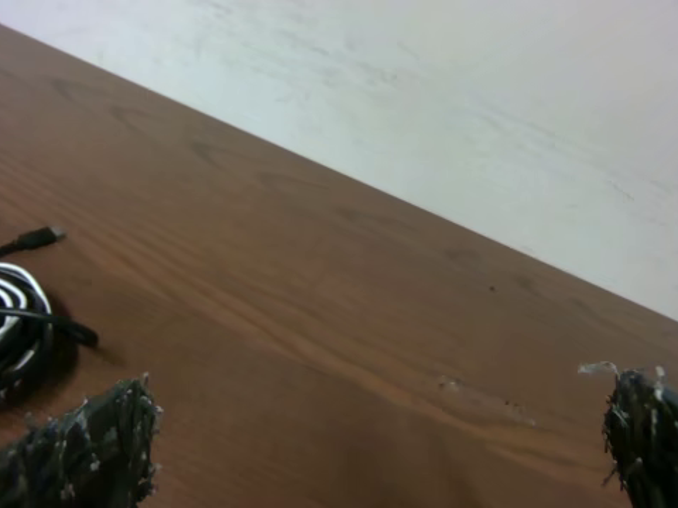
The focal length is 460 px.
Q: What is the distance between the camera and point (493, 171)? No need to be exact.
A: 54 cm.
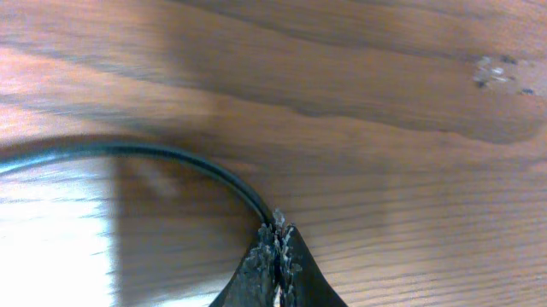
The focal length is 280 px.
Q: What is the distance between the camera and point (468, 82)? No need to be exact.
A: 12 cm.
